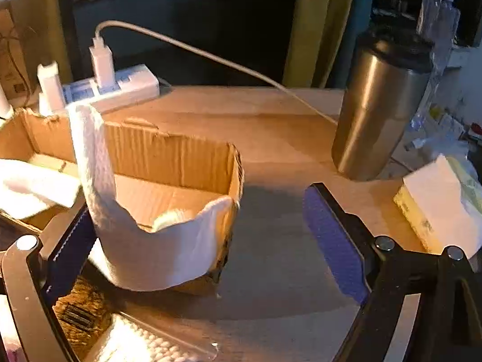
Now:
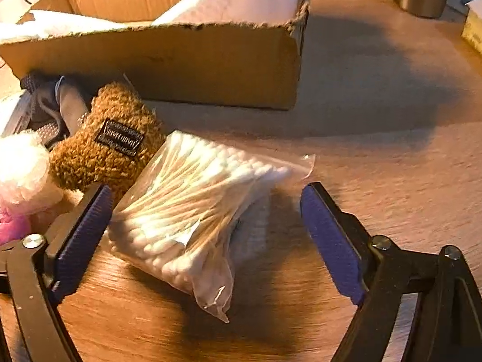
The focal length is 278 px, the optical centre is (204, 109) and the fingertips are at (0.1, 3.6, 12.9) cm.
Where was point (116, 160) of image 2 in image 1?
[77, 334]
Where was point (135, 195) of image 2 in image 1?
[90, 359]
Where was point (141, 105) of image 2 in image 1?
[92, 292]
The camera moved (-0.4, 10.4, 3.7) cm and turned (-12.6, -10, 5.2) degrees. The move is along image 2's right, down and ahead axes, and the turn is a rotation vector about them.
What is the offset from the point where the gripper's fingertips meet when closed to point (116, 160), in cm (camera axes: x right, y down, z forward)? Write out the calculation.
Match in image 1: (77, 334)
Lens distortion: too large to triangulate
Estimated depth ≈ 13.6 cm
Right of the camera ≈ -4.5 cm
Down from the camera ≈ 2.6 cm
From the fingertips = (right, down, depth) - fingertips = (-4.5, 2.6, 13.6) - (0.1, 3.6, 12.9) = (-4.6, -1.0, 0.7) cm
Would closing now pinch that exact spot? maybe
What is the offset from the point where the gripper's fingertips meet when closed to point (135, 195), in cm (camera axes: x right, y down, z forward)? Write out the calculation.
Match in image 1: (90, 359)
Lens distortion: too large to triangulate
Estimated depth ≈ 12.0 cm
Right of the camera ≈ -3.2 cm
Down from the camera ≈ 4.0 cm
From the fingertips = (right, down, depth) - fingertips = (-3.2, 4.0, 12.0) - (0.1, 3.6, 12.9) = (-3.3, 0.4, -0.9) cm
Would closing now pinch that exact spot? maybe
